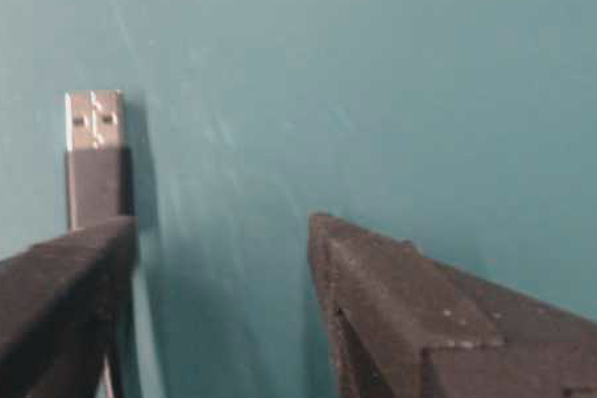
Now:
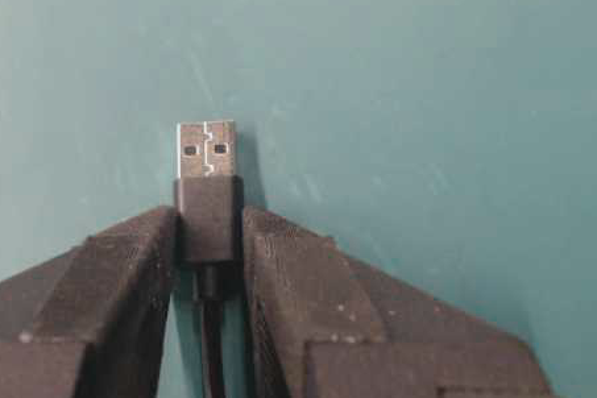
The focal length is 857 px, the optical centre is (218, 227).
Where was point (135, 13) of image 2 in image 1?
[60, 49]
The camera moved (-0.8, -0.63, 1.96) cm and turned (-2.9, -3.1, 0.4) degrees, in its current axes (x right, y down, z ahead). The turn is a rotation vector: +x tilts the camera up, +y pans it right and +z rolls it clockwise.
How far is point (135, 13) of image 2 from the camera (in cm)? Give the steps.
Same point in image 1: (60, 49)
Lens distortion: small
With the camera's turn undone = (60, 49) rotated by (2.9, 3.1, -0.4) degrees = (105, 6)
Disparity in x = 105 − 135 = -30 px
Pixels from centre = 105 − 218 = -113 px
Depth = (focal length × move right − pixels from centre × move ahead) ÷ disparity = (857 × (-0.8) − (-113) × 1.96) ÷ (-30) = (-685.6 − (-221.48)) ÷ (-30) = -464.12 ÷ (-30) = 15.5 cm
